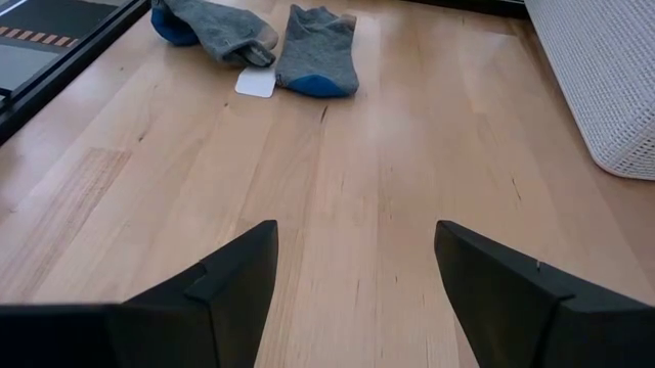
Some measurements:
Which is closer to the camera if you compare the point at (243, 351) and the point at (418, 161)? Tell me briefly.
the point at (243, 351)
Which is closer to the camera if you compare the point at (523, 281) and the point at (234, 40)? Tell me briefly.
the point at (523, 281)
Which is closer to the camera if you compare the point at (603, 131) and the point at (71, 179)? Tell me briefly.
the point at (71, 179)
